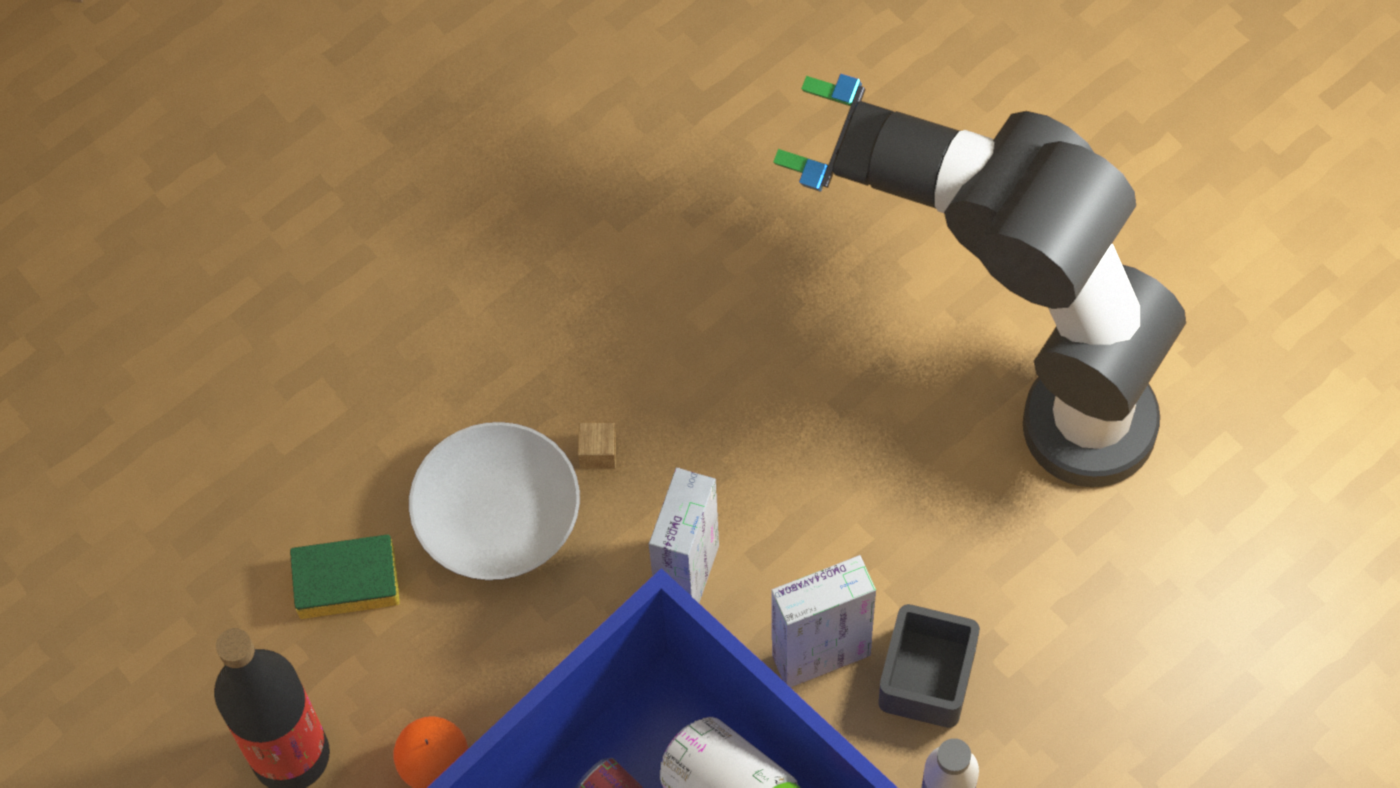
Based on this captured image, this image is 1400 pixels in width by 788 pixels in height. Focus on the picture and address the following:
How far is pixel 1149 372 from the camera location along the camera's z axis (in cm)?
254.7

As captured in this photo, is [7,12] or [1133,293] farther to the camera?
[7,12]

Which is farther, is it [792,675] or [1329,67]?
[1329,67]

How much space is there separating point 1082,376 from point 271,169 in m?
0.906

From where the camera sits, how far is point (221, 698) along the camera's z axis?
95.96 inches

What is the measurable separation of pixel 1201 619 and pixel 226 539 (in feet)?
3.130

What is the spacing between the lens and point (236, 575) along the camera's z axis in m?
2.706

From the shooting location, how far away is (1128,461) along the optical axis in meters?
2.694

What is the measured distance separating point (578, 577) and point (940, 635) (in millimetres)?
356

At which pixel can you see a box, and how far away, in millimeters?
[822,621], 2512 millimeters

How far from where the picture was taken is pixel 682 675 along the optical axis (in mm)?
2646

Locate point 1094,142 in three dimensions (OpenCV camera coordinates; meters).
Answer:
(0.412, -0.263, 2.888)

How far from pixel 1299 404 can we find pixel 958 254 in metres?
0.375

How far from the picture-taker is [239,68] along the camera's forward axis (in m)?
2.955

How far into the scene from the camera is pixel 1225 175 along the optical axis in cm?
286.7

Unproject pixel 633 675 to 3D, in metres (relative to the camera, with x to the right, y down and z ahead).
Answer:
(-0.063, 0.267, 2.625)

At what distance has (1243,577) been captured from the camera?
8.783ft

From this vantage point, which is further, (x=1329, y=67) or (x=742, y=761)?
(x=1329, y=67)
